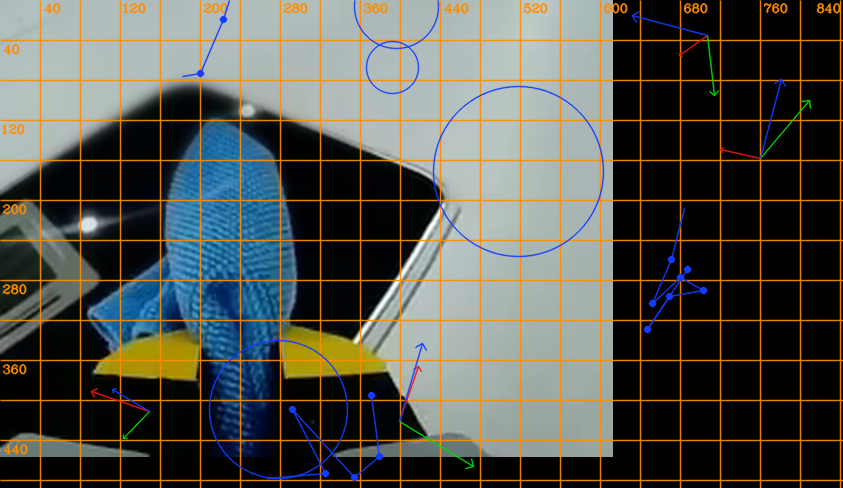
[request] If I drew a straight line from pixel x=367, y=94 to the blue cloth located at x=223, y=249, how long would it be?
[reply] Somewhere around 16 cm.
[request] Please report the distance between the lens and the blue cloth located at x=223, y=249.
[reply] The depth is 11 cm.
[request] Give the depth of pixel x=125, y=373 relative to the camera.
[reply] It's about 8 cm away.
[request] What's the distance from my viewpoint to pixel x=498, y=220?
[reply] Maybe 18 cm.
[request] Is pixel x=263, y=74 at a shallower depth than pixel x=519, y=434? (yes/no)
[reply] no
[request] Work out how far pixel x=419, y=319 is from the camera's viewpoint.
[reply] Depth: 15 cm.
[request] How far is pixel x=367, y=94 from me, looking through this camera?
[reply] Close to 25 cm.
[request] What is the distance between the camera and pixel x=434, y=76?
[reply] It's roughly 26 cm from the lens.
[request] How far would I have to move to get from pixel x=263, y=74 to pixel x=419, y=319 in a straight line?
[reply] That's roughly 17 cm.
